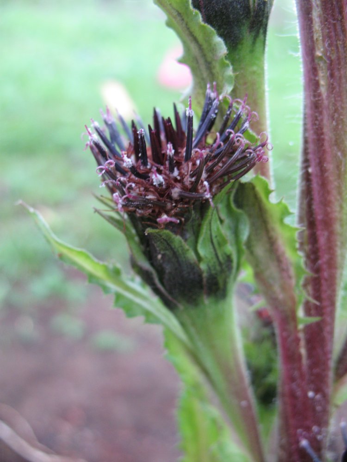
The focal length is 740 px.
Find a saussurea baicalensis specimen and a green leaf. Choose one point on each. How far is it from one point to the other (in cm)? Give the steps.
Saussurea baicalensis specimen: at (175, 179), depth ≈ 8.5 cm
Green leaf: at (111, 281), depth ≈ 10.1 cm
Offset across the image ≈ 1.5 cm
Depth offset = 10.1 − 8.5 = 1.6 cm
Distance = √(offset across the image² + depth offset²) = √(1.5² + 1.6²) = 2.2 cm
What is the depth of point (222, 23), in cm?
8.7
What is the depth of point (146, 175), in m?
0.086
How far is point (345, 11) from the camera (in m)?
0.085
